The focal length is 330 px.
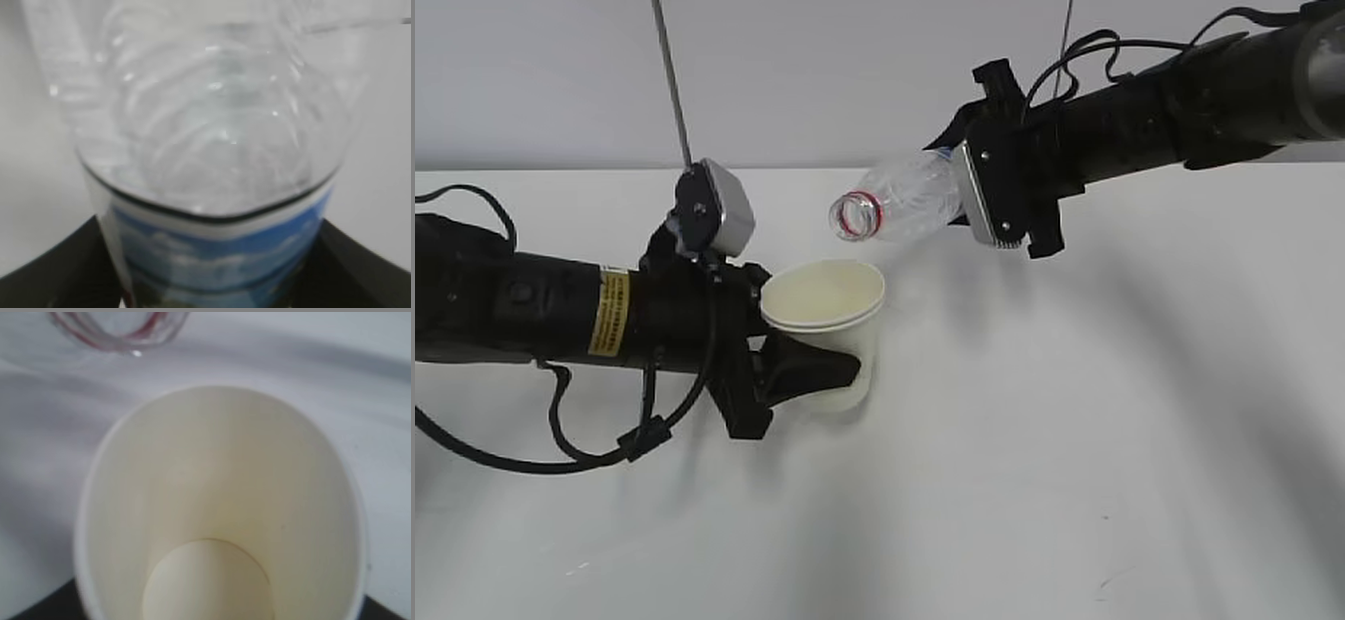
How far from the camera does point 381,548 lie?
223 millimetres

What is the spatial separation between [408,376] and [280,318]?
15.9 centimetres

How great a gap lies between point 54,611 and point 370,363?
0.39 meters

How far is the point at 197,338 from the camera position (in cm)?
34.7

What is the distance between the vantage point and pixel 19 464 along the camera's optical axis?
0.735 ft

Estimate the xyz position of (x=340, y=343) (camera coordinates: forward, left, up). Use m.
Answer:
(0.383, -0.158, 0.143)

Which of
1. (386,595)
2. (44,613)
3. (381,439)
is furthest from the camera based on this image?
(381,439)

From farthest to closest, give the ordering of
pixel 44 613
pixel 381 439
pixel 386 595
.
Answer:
pixel 381 439 → pixel 386 595 → pixel 44 613

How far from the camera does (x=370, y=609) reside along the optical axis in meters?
0.07

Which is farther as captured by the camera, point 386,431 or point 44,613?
point 386,431

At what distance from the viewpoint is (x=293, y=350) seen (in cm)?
36.2

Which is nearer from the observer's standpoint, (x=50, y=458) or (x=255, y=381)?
(x=50, y=458)

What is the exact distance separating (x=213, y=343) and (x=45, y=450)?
0.20 m

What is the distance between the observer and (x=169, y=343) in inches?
13.17

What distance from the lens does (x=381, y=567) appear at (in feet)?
0.71

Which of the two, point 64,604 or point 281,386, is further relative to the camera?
point 281,386

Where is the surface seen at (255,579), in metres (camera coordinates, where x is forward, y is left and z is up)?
(0.161, -0.024, -0.055)

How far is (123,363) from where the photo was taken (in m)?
0.31

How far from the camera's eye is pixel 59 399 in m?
0.27

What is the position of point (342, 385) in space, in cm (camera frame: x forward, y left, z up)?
(33.1, -13.8, 8.0)

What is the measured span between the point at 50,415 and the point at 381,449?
0.27m

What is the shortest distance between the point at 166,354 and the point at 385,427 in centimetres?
21.5

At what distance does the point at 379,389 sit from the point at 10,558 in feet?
1.13
